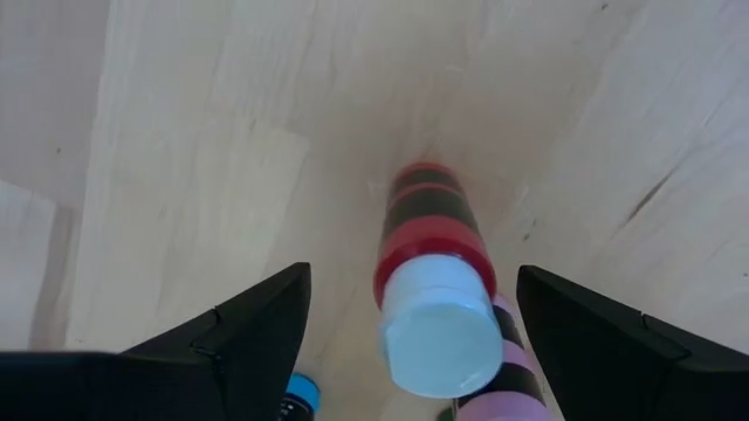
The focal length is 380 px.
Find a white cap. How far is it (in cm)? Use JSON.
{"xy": [440, 333], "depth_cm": 8.0}
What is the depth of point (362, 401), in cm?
22.3
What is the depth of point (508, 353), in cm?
14.6
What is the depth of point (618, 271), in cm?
17.9
